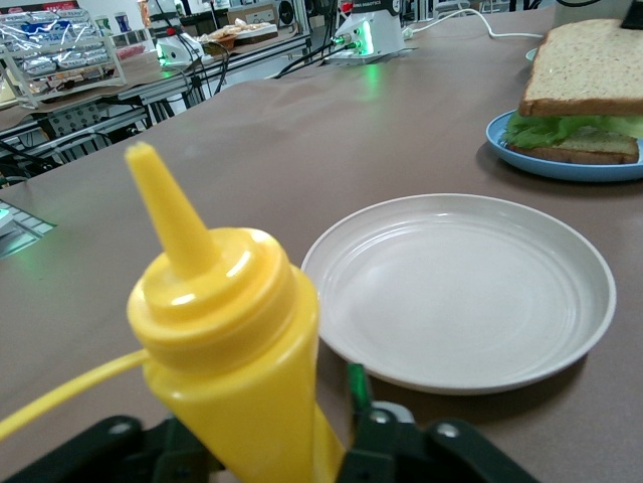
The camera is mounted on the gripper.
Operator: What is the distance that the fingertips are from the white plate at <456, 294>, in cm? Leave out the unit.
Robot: 15.3
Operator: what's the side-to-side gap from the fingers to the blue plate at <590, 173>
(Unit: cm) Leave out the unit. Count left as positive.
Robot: -25.8
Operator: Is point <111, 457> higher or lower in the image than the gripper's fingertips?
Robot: lower
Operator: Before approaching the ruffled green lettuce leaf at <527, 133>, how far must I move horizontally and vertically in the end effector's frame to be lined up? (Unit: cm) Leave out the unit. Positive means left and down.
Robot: (-23.4, -14.8)
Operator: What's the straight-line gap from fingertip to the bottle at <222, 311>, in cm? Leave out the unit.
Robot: 10.2
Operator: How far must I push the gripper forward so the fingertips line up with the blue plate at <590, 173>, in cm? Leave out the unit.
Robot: 20.1
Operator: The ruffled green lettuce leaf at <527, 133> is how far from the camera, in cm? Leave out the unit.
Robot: 41.7
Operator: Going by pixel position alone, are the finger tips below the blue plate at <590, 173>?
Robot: yes
